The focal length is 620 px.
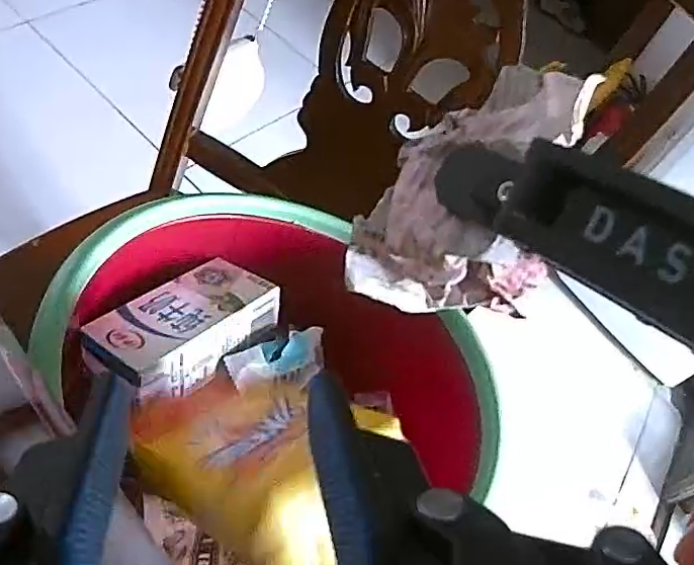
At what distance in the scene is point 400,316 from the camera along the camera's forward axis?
0.395 metres

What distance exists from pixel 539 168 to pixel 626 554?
0.222ft

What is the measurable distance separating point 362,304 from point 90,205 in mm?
869

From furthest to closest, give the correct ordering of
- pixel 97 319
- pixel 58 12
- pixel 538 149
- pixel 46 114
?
pixel 58 12
pixel 46 114
pixel 97 319
pixel 538 149

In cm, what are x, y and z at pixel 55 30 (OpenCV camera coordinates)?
(-69.5, -61.4, 131.2)

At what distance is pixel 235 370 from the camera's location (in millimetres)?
342

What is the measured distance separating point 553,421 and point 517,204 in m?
1.299

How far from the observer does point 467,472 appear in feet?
1.063

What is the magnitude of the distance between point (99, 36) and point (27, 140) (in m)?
0.409

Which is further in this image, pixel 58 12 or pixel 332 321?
pixel 58 12

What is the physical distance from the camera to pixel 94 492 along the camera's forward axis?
8.6 centimetres

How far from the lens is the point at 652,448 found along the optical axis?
1.398 m

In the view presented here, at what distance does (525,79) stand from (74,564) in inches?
7.18

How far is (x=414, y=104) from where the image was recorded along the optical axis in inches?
20.53

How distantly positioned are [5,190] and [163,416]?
0.937m

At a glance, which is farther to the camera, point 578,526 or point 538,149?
point 578,526

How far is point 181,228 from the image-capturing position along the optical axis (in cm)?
34.3

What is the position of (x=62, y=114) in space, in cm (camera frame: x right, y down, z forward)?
(-59.6, -35.5, 119.0)

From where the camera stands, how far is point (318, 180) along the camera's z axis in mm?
596

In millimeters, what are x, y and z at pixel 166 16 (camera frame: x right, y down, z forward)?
(-463, -709, 1506)

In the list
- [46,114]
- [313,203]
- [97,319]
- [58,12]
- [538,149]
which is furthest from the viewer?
[58,12]

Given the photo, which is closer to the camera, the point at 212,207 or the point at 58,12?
the point at 212,207

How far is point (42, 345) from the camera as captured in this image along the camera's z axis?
0.810ft
